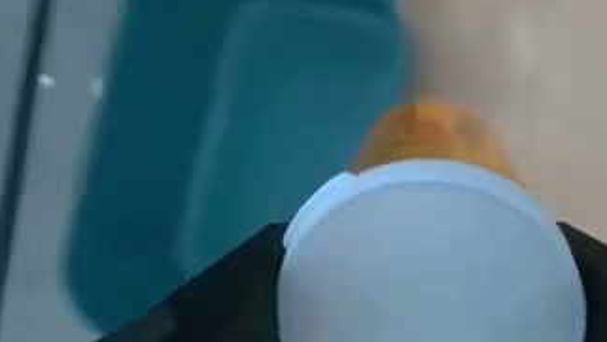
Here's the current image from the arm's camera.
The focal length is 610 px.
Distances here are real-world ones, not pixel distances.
### How far would I have to move to get from the spot at (530,67) to the spot at (356,21) in a straight line?
~3.8 in

### Work out how far the spot at (280,61) is from the spot at (399,212).
~11.1 in

### Which sits in front relative to the camera, the spot at (280,61) or the spot at (492,291)?
The spot at (492,291)

### I want the one farther from the camera, the spot at (399,212) or the spot at (530,67).
The spot at (530,67)

### Say the depth of the spot at (356,21).
~13.1 in

### Estimate depth: the spot at (534,21).
~11.5 in

### The spot at (534,21) and the spot at (95,290): distance?
~10.1 in

